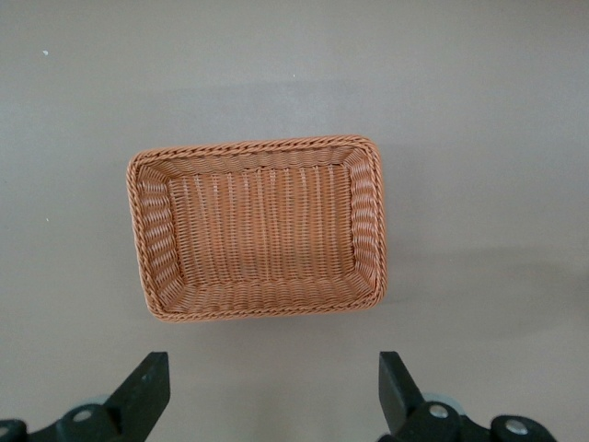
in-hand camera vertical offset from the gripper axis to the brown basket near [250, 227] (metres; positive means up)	0.024
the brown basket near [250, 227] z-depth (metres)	0.545
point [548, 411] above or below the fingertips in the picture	below
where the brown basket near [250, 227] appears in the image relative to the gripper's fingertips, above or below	above
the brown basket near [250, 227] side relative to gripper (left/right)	left
